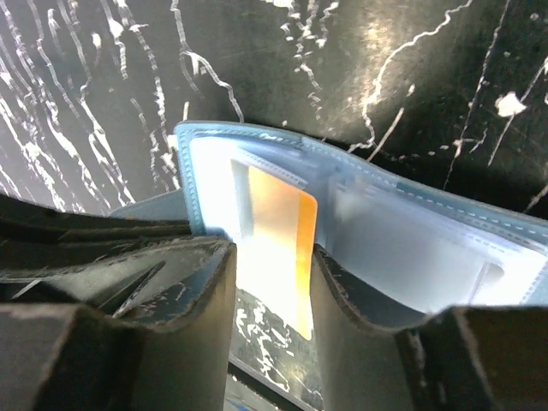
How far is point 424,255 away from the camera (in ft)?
0.389

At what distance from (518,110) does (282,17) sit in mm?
77

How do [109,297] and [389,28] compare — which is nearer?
[389,28]

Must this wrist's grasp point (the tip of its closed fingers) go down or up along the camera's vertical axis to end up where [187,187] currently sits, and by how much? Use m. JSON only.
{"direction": "up", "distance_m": 0.029}

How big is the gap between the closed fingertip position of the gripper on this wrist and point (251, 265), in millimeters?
27

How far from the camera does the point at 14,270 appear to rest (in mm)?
120

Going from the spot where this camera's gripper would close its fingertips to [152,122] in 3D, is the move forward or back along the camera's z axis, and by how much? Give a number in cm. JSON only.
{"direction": "forward", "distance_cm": 3.5}

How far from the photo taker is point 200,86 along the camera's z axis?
0.492ft

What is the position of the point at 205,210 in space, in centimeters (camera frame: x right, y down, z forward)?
(-3.5, 0.1, 16.4)

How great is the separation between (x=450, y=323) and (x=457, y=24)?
0.276 feet

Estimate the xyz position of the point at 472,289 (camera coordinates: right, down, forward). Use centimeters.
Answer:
(6.6, 2.7, 11.3)

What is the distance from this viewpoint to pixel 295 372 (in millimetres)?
251

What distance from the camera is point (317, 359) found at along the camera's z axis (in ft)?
0.728

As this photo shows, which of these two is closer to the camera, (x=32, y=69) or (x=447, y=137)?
(x=447, y=137)

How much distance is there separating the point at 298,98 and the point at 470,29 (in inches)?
2.29

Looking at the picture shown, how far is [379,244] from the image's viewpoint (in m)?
0.128

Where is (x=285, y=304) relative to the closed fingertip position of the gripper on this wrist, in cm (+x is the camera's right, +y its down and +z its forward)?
(0.6, 2.9, 2.1)

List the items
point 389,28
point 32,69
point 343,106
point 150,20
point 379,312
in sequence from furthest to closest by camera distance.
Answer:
point 32,69, point 150,20, point 343,106, point 389,28, point 379,312

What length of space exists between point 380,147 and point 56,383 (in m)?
0.110

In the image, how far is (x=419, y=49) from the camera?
9.5cm

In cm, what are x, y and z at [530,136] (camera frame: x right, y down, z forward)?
(6.9, -2.0, 9.1)

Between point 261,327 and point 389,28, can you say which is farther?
point 261,327

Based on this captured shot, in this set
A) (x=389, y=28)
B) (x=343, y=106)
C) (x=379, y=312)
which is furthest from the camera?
(x=343, y=106)

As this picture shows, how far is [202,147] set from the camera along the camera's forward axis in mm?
146

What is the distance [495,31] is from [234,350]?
0.943ft

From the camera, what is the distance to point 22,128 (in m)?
0.299

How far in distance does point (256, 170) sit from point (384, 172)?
51mm
